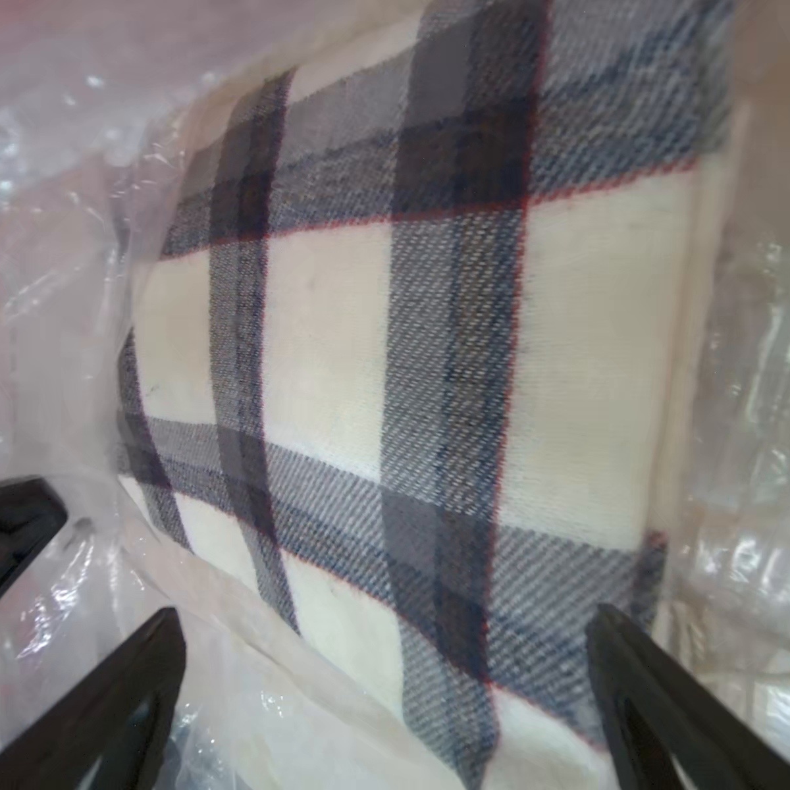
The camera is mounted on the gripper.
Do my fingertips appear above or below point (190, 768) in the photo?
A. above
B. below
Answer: A
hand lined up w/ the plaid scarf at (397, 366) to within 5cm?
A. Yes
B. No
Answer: A
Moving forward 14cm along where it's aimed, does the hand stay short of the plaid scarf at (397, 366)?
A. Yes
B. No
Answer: B
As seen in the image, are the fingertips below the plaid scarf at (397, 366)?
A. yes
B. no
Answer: A
